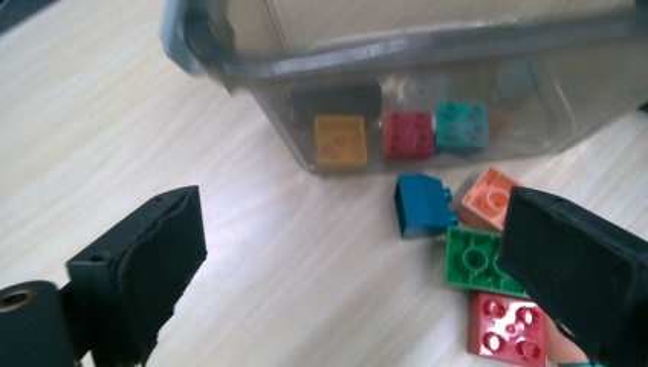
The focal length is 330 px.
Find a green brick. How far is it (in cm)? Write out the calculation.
Position in the image: (473, 272)
Opposite edges: (484, 289), (492, 232)
Apparent size = √((492 - 484)² + (289 - 232)²) = 58 px
Physical size ≈ 3.2 cm
Depth = focal length · physical size / apparent size = 330 · 3.2 / 58 = 18.2 cm
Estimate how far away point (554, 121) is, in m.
0.173
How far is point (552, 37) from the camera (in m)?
0.105
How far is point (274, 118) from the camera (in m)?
0.162
